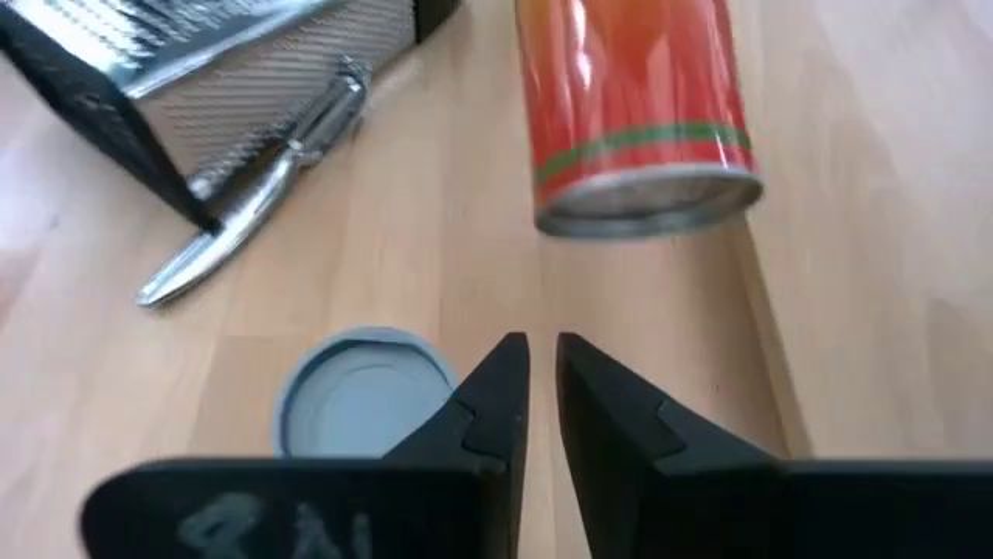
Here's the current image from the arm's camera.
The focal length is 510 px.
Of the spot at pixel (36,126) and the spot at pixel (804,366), the spot at pixel (36,126) is lower.
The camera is 20.6 cm above the work surface.
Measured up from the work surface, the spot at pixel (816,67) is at 4.8 cm.
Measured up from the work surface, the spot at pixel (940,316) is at 4.7 cm.
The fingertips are 10.3 cm off the work surface.
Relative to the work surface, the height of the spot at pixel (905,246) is 4.7 cm.
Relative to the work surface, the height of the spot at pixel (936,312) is 4.7 cm.
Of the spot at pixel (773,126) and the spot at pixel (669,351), the spot at pixel (669,351) is lower.
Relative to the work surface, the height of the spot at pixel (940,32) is 4.9 cm.
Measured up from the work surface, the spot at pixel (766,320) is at 4.3 cm.
